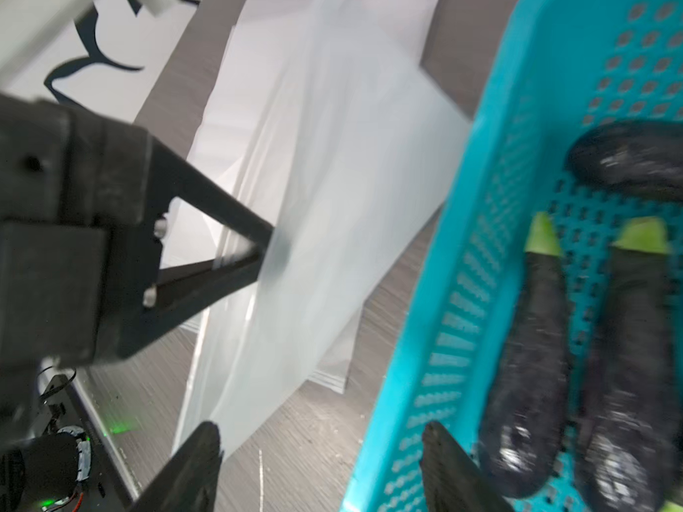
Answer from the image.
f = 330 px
Would a gripper nudging the eggplant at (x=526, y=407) straight to the image's vertical midline push it left or right? left
Left or right: which direction should I push the eggplant to close its gap with the photo's centre line? left
